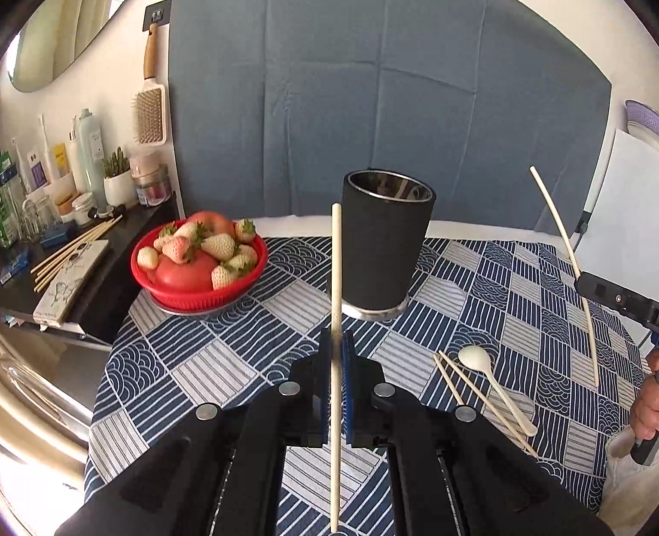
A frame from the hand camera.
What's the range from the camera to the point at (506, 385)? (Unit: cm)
24.9cm.
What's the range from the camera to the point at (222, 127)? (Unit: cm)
39.8cm.
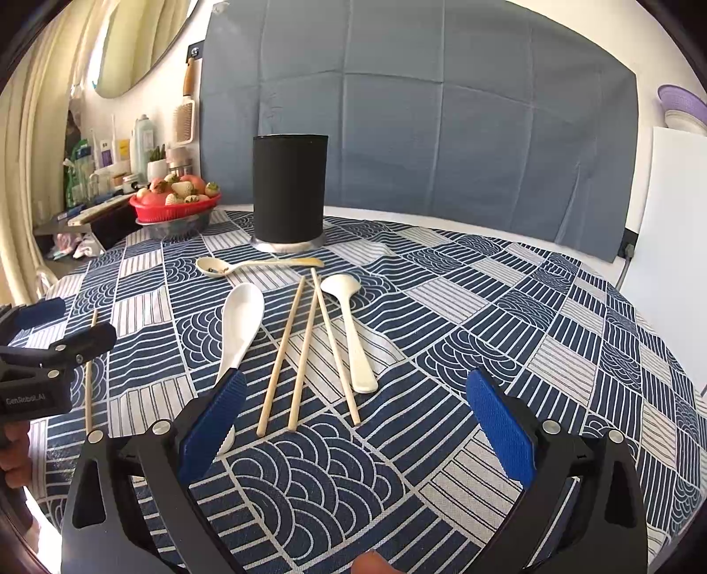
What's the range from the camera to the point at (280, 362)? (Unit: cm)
18.5cm.
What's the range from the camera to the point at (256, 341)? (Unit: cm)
20.3cm.
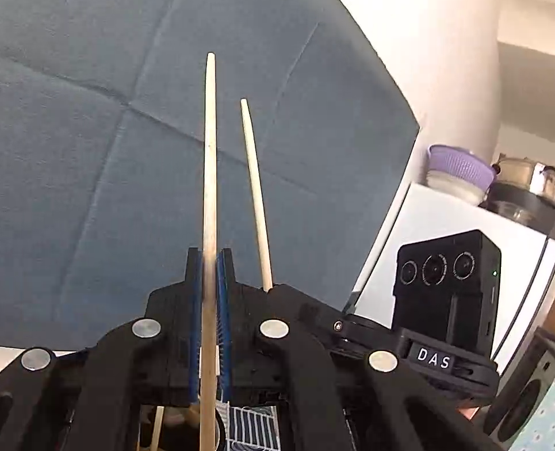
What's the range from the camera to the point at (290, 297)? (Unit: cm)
18.2cm.
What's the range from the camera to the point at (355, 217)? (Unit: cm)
78.1cm.
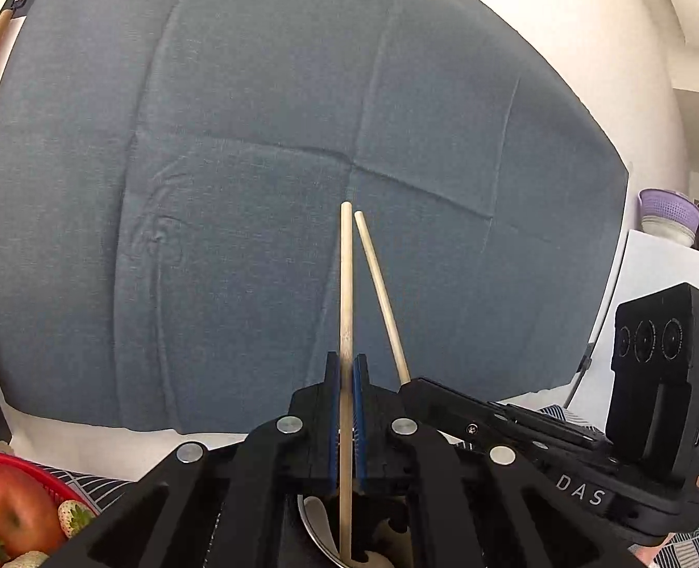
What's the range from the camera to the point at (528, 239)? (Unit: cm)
42.1cm.
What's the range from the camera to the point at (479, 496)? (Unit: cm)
6.1cm.
